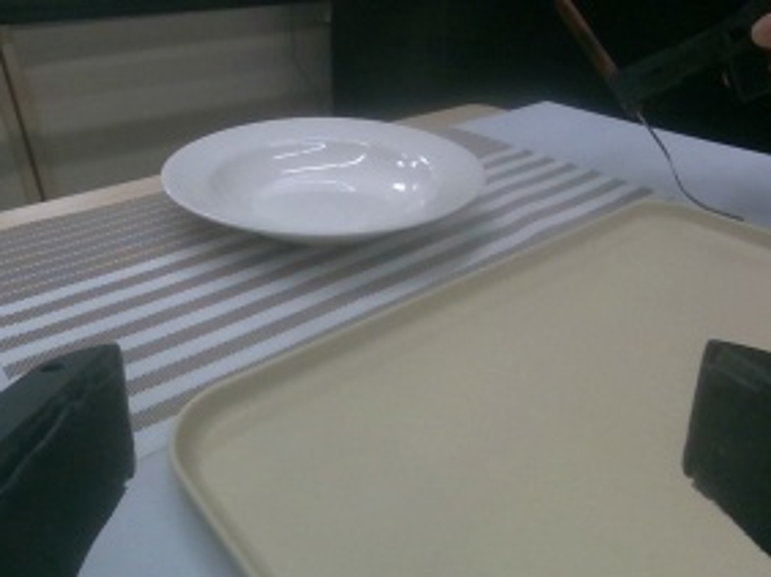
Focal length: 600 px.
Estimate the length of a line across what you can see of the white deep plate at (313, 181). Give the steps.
Real span ~ 20.4 cm
Edge pixels: (162, 180), (482, 180)
Span in pixels = 482 - 162 = 320 px
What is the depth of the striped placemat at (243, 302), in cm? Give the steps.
Real span ~ 33.2 cm
Edge pixels: (1, 358), (552, 231)
Span in pixels = sqrt((552 - 1)**2 + (358 - 231)**2) = 565 px
Depth = focal length * real span / span in pixels = 600 * 33.2 / 565 = 35.3 cm
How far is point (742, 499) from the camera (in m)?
0.080
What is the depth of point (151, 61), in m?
1.440
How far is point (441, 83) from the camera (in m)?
1.346
